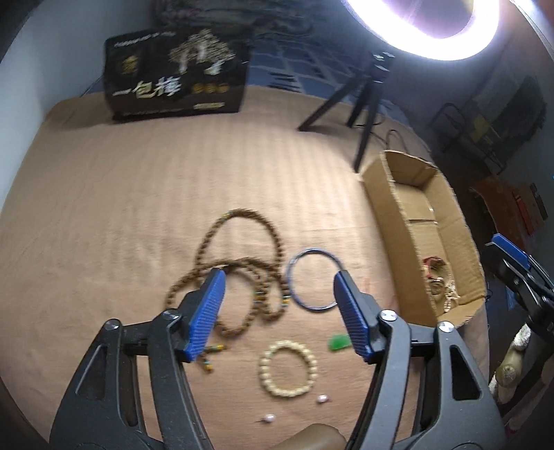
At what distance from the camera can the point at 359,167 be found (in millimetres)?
327

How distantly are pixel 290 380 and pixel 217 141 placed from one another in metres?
0.311

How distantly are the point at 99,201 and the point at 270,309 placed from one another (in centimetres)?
24.0

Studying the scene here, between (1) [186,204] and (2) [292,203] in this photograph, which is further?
(2) [292,203]

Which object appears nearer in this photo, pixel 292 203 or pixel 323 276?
pixel 323 276

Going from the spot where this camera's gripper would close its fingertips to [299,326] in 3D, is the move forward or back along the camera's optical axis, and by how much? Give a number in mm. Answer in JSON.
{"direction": "forward", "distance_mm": 60}

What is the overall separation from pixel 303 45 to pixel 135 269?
1060mm

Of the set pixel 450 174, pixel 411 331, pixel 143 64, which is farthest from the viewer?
pixel 450 174

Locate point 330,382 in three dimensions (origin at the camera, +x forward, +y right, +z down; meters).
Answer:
(0.165, 0.055, 0.169)

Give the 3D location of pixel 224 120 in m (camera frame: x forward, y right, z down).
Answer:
(0.312, -0.086, -0.157)

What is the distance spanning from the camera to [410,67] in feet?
3.711

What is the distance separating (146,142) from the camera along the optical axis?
0.836 feet

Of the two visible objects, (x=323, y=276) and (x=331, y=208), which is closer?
(x=323, y=276)

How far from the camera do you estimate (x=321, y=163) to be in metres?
0.314

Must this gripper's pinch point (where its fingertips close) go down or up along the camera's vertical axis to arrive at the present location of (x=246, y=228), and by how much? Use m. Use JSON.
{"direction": "up", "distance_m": 0.023}

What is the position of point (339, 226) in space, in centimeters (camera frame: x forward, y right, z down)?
(26.3, 8.0, 1.0)

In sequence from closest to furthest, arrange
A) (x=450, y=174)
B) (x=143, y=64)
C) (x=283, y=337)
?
(x=283, y=337) < (x=143, y=64) < (x=450, y=174)

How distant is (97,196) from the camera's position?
197 millimetres

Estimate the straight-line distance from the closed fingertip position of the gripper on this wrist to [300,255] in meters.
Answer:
0.103

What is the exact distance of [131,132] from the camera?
256 mm

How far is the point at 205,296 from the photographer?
0.088 meters

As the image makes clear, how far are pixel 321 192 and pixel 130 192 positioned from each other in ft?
0.814

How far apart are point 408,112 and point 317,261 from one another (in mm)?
1978

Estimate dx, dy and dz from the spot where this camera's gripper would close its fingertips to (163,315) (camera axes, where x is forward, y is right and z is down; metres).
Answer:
(-0.059, -0.046, 0.005)

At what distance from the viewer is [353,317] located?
8.1cm

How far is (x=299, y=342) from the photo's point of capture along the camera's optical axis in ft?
0.600

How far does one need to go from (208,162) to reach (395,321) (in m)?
0.264
